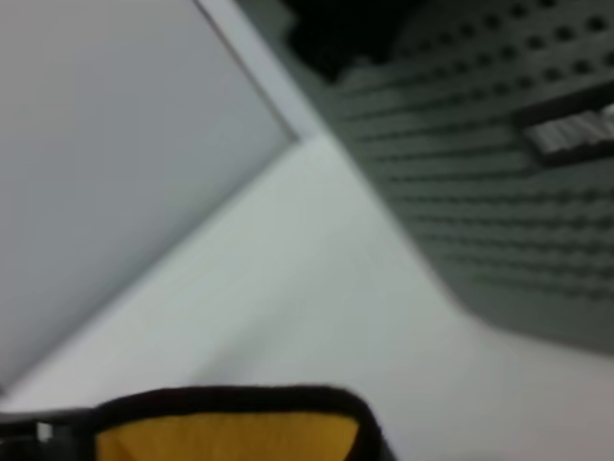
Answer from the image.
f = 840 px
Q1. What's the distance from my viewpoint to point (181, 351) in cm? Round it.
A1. ~63 centimeters.

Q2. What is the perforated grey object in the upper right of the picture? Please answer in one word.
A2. Basket

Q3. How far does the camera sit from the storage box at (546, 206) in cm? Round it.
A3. ~31 centimeters.

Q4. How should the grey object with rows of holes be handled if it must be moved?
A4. Grip its edge gently and steadily.

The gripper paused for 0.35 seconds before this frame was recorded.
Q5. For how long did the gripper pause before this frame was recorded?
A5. The gripper paused for 0.35 seconds.

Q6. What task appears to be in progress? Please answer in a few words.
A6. Object manipulation with a gripper

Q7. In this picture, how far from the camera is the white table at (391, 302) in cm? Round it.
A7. ~52 centimeters.

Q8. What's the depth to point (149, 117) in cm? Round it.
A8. ~86 centimeters.

